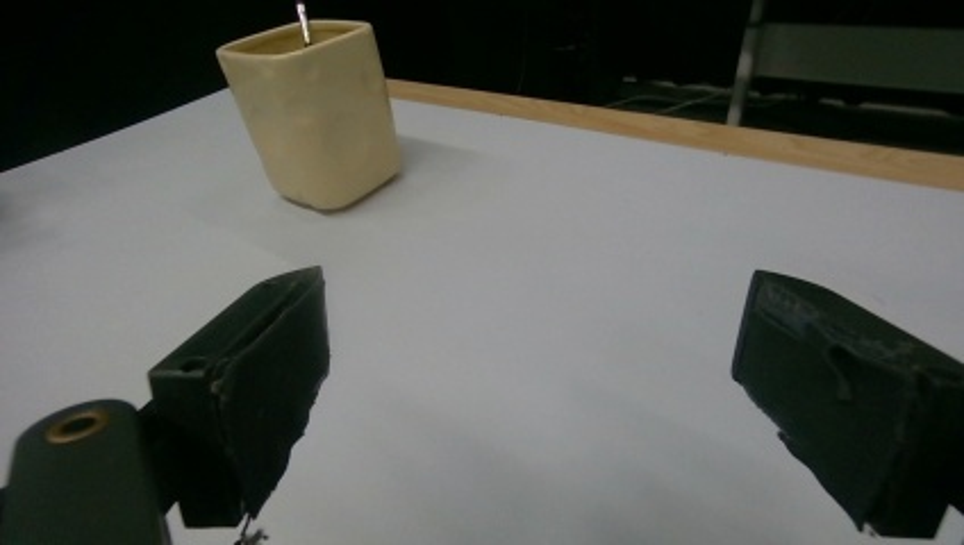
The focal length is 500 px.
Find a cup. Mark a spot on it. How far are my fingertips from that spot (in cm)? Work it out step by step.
Where the fingertips would meet: pixel (520, 301), depth ≈ 11.2 cm
Cup: pixel (310, 91), depth ≈ 30.0 cm
Ahead = object depth - fingertip depth = 30.0 - 11.2 = 18.8 cm
Right of the fingertips ≈ -11.3 cm
Down from the fingertips ≈ -11.6 cm
Straight-line distance = sqrt(ahead^2 + right^2 + down^2) = sqrt(18.8^2 + (-11.3)^2 + (-11.6)^2) = 24.8 cm
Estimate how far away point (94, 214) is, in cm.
40.2
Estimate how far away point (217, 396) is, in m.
0.060
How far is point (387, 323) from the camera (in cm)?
26.1
